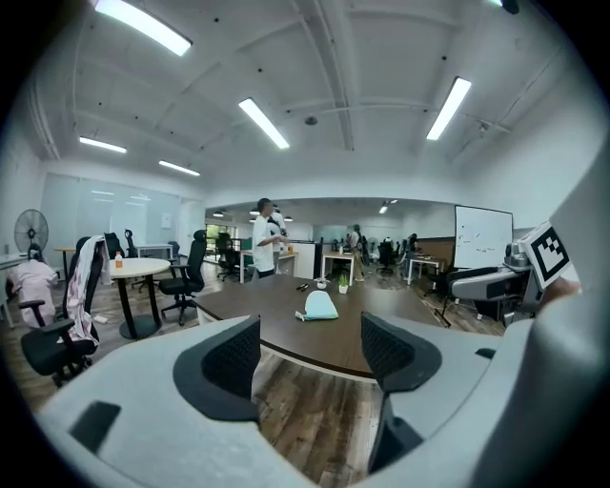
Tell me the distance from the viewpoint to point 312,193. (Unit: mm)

Approximately 3427mm

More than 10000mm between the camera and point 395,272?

No

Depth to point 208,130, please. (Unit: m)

Approximately 2.551m

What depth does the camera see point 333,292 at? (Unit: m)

Approximately 0.933m

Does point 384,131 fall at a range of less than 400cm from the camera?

Yes

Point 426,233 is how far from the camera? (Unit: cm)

Approximately 438.8cm

